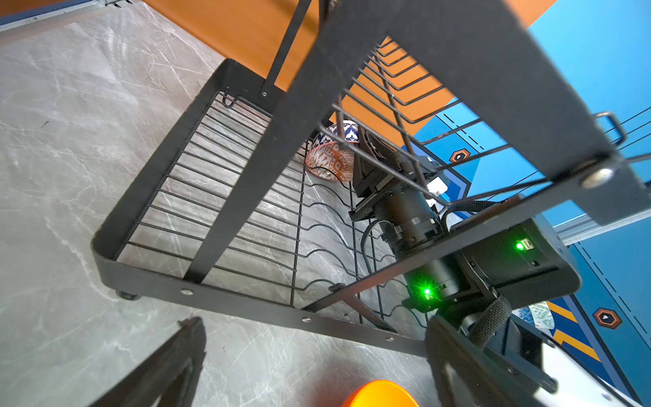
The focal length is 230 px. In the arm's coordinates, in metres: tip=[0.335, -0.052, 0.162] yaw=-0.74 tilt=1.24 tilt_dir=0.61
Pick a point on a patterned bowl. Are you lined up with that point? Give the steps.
Patterned bowl: pixel (332, 155)
Going straight down, the gripper lands at: (216, 371)
Gap right in the image ≈ 0.095 m
Gap up in the image ≈ 0.265 m
Image right, in the arm's axes = (cos(yaw), sin(yaw)) = (cos(-0.74), sin(-0.74)) = (0.738, -0.674)
Image up, in the arm's axes = (-sin(yaw), cos(yaw)) = (0.674, 0.738)
Move = gap right × image right + gap up × image up = 0.095 × (0.738, -0.674) + 0.265 × (0.674, 0.738) = (0.249, 0.132) m
Goal = tip + move = (0.335, -0.052) + (0.249, 0.132) = (0.584, 0.080) m
Distance to move = √(0.249² + 0.132²) = 0.282 m
Lined up (within 0.02 m)? 0.282 ≥ 0.02, so no
